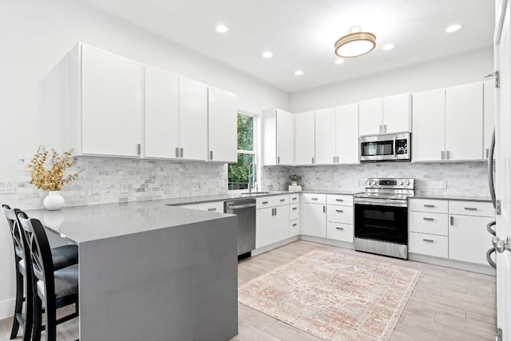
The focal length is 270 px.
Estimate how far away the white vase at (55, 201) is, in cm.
236.2
